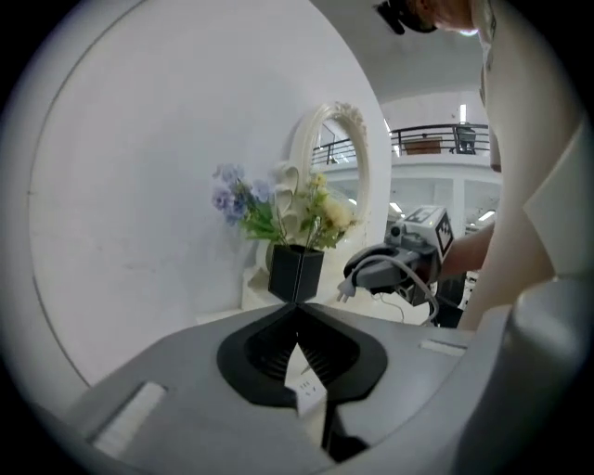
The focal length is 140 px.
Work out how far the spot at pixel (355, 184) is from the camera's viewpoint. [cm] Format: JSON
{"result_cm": 74.1}

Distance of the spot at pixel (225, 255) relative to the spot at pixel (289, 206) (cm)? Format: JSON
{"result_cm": 21.2}

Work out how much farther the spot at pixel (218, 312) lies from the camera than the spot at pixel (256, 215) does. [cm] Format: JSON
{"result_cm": 7.5}

